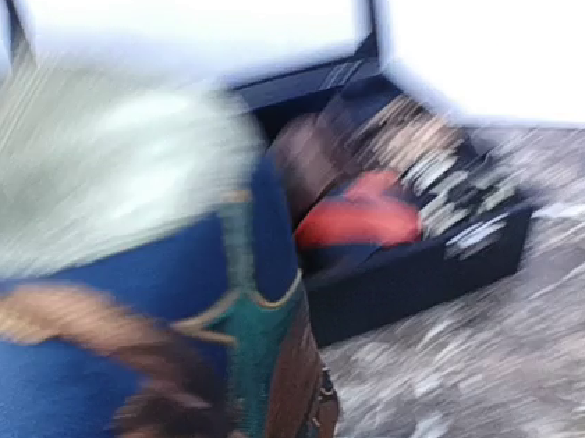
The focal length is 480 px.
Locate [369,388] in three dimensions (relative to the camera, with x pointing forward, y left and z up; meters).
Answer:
(0.306, -0.053, -0.114)

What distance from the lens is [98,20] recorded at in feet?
1.316

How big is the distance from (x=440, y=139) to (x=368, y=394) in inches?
8.44

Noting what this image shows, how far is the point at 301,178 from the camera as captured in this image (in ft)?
1.191

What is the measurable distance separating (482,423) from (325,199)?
7.45 inches

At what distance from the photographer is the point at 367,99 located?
452 mm

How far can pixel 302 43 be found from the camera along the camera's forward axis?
49.6cm

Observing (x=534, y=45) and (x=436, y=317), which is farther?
(x=534, y=45)

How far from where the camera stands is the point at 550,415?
26.9 cm

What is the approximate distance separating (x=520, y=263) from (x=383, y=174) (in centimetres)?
13.2

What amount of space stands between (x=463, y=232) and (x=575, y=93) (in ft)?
1.139

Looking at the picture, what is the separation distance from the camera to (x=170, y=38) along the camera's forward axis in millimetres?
455

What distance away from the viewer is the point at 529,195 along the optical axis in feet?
1.044

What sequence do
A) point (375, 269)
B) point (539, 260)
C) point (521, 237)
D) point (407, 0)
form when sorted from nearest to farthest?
point (375, 269) < point (521, 237) < point (539, 260) < point (407, 0)

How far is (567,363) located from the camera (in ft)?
0.961

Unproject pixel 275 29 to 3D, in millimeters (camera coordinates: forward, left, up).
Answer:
(485, 16, 203)

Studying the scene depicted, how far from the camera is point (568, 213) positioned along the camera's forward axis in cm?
39.9

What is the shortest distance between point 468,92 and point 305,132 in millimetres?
262

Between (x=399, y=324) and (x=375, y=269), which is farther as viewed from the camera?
(x=399, y=324)

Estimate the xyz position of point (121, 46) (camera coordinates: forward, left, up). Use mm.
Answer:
(429, 166, 172)

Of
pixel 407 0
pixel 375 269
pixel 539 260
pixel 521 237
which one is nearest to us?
pixel 375 269

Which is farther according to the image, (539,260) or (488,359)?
(539,260)
